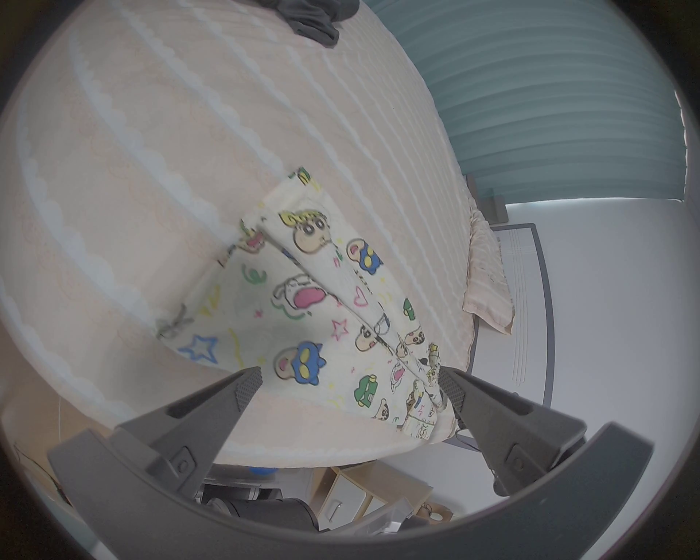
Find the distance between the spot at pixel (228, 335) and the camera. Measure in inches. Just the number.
5
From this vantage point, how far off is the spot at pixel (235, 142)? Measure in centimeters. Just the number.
12
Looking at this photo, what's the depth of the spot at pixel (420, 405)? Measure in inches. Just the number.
12
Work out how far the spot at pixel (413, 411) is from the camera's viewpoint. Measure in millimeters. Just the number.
305
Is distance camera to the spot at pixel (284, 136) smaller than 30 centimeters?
yep
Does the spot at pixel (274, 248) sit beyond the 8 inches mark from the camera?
nope
